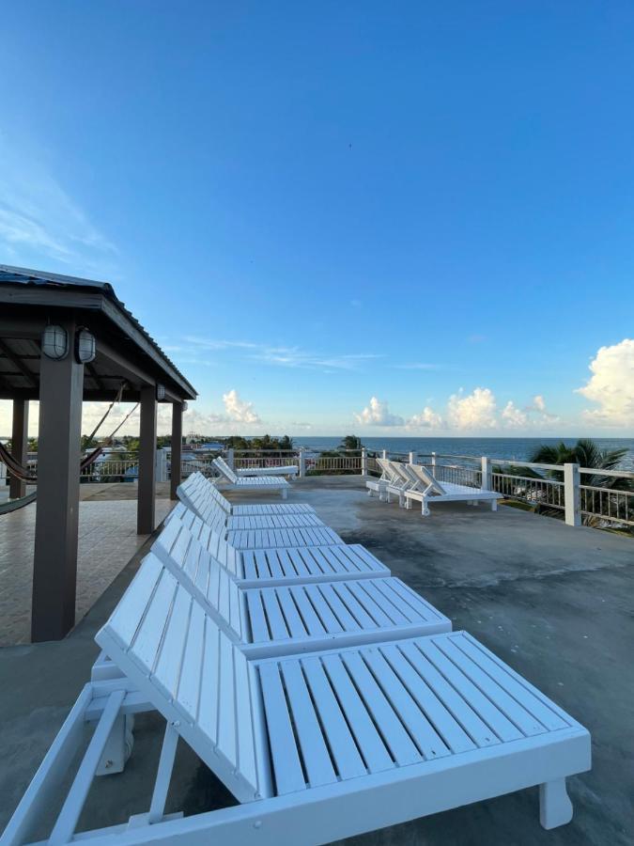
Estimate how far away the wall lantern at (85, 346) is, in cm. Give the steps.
Edges: (85, 328), (85, 364)
Real span ≈ 27.1 cm
Apparent span = 364 - 328 = 36 px
Focal length ≈ 380 px
Depth = focal length * real span / apparent span = 380 * 27.1 / 36 = 286.1 cm
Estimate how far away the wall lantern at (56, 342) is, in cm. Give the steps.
Edges: (55, 325), (55, 360)
Real span ≈ 24.9 cm
Apparent span = 360 - 325 = 35 px
Depth = focal length * real span / apparent span = 380 * 24.9 / 35 = 270.3 cm
